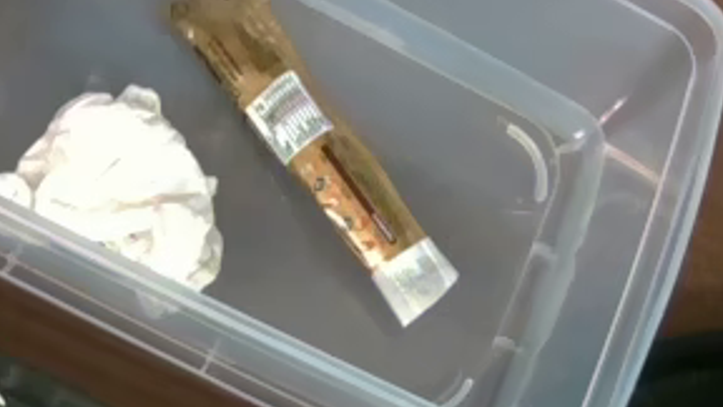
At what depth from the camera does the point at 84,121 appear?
29.3 cm

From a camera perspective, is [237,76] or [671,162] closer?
[671,162]

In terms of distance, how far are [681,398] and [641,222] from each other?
113 mm

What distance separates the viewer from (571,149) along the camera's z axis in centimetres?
38.0

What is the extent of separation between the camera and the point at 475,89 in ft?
1.261

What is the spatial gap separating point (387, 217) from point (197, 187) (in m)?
0.073

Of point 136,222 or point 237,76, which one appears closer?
point 136,222

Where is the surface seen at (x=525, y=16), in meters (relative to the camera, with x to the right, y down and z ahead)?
(0.068, -0.077, 0.346)

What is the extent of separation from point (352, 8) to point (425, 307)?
0.500 ft

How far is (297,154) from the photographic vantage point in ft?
1.067

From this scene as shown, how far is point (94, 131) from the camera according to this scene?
0.292 metres

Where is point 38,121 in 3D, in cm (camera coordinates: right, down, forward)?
(-13.2, -3.3, 34.0)

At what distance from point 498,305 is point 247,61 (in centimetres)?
14.6

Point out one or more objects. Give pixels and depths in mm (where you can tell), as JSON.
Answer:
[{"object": "crumpled white tissue", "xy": [126, 187], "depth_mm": 289}, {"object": "clear tub", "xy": [576, 378]}, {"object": "gold-brown wrapper", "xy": [310, 134], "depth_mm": 326}]

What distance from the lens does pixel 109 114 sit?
0.968 ft

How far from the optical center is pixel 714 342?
346 mm

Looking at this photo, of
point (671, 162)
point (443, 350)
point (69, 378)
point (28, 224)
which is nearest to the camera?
point (28, 224)

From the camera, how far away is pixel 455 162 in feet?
1.213
